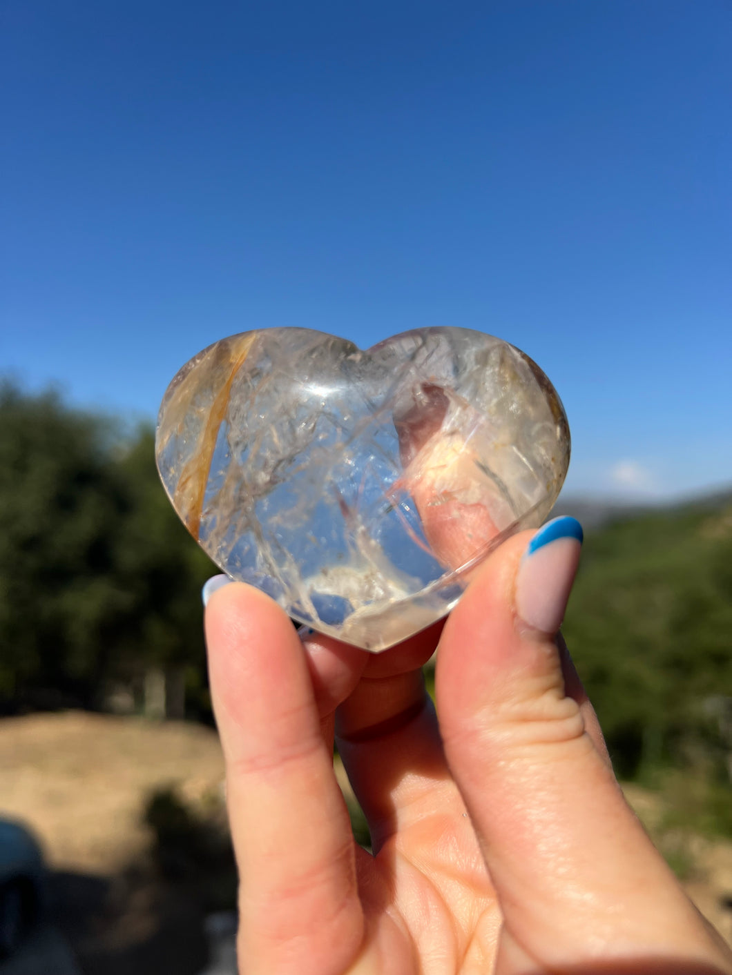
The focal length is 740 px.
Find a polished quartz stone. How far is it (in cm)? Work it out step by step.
Pixel: (361, 468)
Edge pixels: (162, 471), (566, 465)
Apparent size = √((566 − 162)² + (471 − 465)²) = 404 px
True size ≈ 6.1 cm
Distance = focal length × true size / apparent size = 740 × 6.1 / 404 = 11.2 cm
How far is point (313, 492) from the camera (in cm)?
11.1
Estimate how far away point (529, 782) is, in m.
0.094
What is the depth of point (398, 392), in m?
0.114
